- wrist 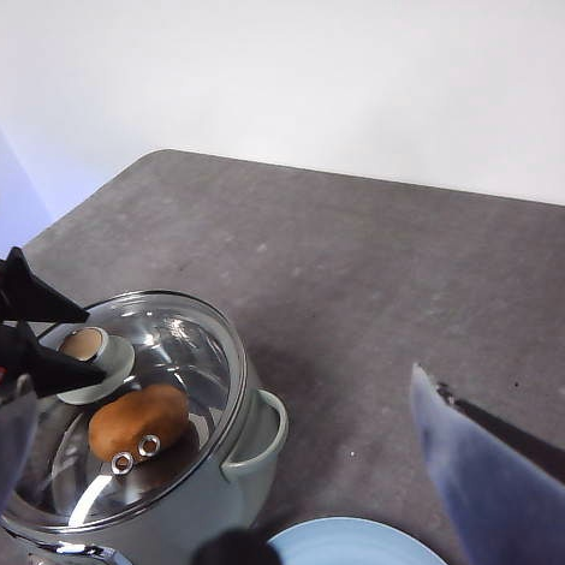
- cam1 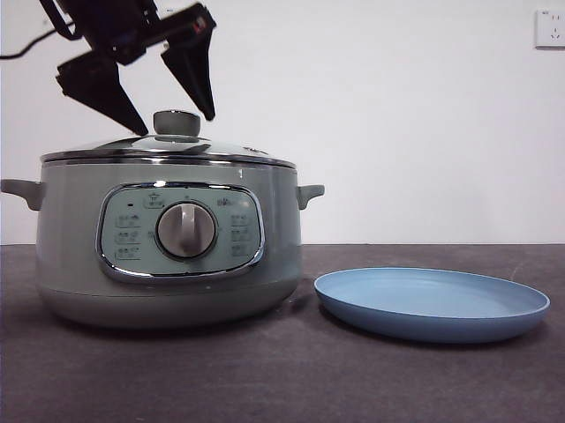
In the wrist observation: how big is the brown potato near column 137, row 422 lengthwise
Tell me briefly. Somewhere around 9.5 cm.
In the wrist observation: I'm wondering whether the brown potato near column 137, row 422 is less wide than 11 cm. Yep
